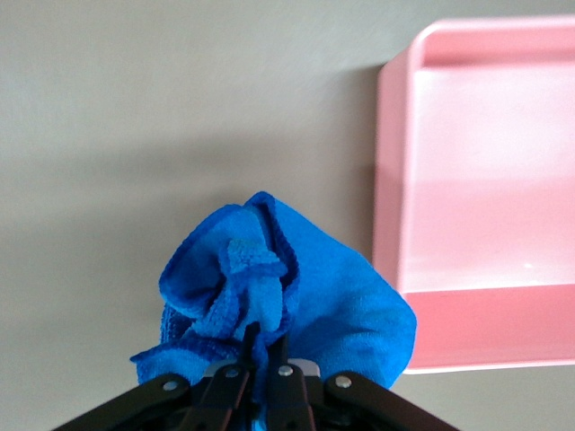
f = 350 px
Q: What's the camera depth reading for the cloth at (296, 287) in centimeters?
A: Somewhere near 17.7 cm.
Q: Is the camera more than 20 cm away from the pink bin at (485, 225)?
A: yes
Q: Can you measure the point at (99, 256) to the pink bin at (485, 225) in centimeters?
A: That's roughly 37.7 cm.
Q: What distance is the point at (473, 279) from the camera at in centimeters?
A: Estimated at 35.4 cm.
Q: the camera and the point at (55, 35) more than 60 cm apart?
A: no
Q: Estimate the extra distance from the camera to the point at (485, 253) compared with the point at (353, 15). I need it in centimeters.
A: 6.7 cm more distance.
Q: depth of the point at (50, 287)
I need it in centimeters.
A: The depth is 34.8 cm.
